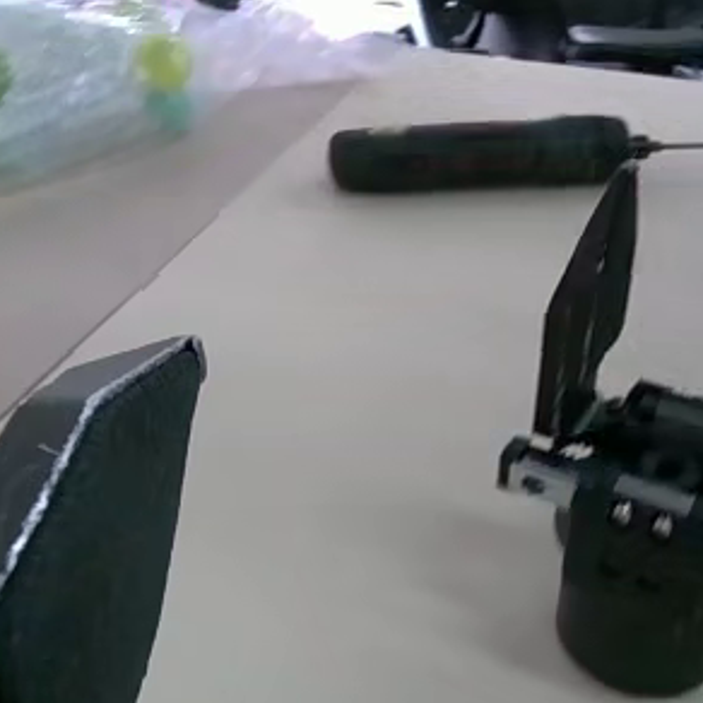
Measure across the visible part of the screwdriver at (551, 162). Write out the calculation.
True size ~ 3.8 cm
Edge pixels: (549, 119), (553, 187)
Apparent size = sqrt((553 - 549)**2 + (187 - 119)**2) = 68 px
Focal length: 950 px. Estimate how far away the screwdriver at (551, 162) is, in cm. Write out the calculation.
Distance = focal length * true size / apparent size = 950 * 3.8 / 68 = 53.1 cm
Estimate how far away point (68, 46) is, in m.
0.54
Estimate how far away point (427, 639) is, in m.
0.27
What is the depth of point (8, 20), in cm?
52.8
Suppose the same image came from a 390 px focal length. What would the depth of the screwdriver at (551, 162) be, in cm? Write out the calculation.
Distance = focal length * true size / apparent size = 390 * 3.8 / 68 = 21.8 cm
